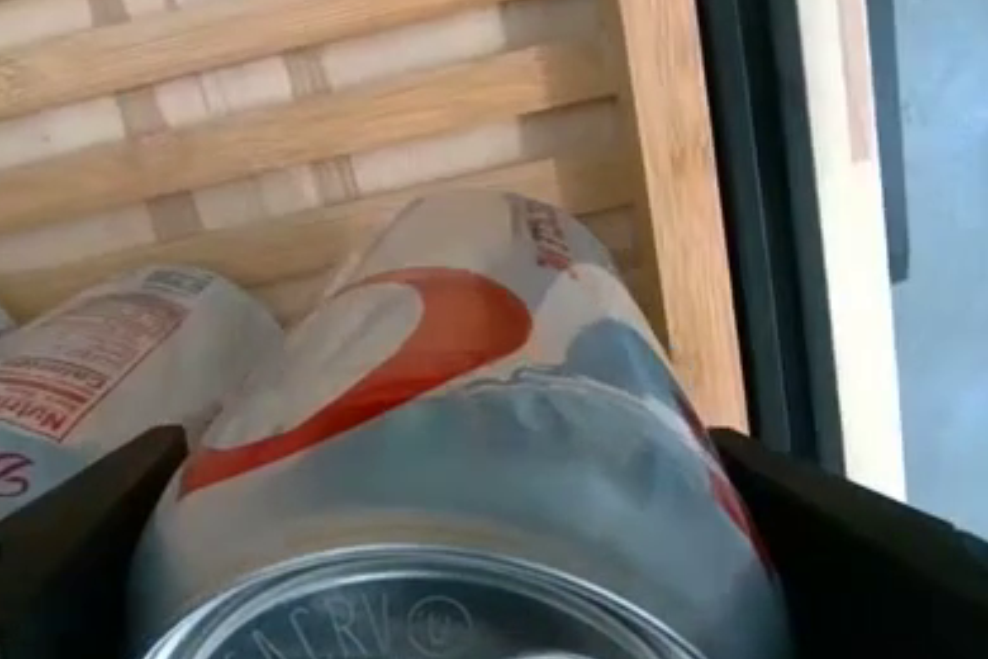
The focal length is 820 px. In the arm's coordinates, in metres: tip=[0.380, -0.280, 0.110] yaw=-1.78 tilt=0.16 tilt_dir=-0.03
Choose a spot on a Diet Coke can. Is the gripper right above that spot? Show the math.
Diet Coke can: at (439, 472)
Where the gripper would land: (460, 458)
Offset right in the image ~ -0.005 m
Offset up in the image ~ 0.012 m
Image right, in the arm's axes = (cos(yaw), sin(yaw)) = (cos(-1.78), sin(-1.78)) = (-0.208, -0.978)
Image up, in the arm's axes = (-sin(yaw), cos(yaw)) = (0.978, -0.208)
Move = offset right * image right + offset up * image up = -0.005 * (-0.208, -0.978) + 0.012 * (0.978, -0.208) = (0.013, 0.002) m
Goal = tip + move = (0.380, -0.280) + (0.013, 0.002) = (0.393, -0.278) m
Length of the move = sqrt(0.013**2 + 0.002**2) = 0.013 m
Lined up (within 0.02 m)? 0.013 < 0.02, so yes
